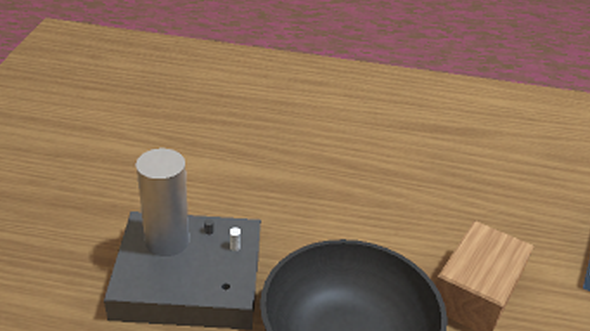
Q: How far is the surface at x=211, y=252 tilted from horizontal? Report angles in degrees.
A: 0
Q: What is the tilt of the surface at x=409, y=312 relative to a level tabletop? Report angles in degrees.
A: 45
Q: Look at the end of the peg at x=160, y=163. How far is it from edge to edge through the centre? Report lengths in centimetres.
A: 2.7
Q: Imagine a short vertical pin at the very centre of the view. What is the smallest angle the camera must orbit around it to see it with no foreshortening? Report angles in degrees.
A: 38
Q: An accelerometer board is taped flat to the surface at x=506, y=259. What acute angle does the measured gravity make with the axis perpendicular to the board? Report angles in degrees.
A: 0
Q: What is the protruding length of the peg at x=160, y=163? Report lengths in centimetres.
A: 6.1
